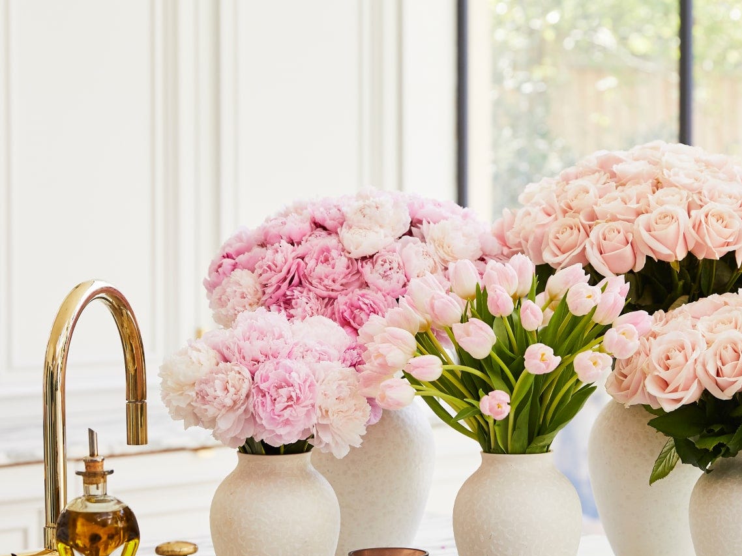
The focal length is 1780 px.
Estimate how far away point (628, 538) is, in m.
2.110
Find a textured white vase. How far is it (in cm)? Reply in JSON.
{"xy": [640, 502], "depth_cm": 209.3}
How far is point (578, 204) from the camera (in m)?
2.049
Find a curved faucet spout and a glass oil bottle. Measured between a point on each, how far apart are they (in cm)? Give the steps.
Curved faucet spout: pixel (57, 388), depth ≈ 188.1 cm
Glass oil bottle: pixel (94, 543), depth ≈ 173.0 cm
Gap in the image plane ≈ 16.3 cm
Depth gap = 188.1 − 173.0 = 15.1 cm
Total distance = √(gap in the image plane² + depth gap²) = √(16.3² + 15.1²) = 22.2 cm
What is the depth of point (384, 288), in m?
2.048
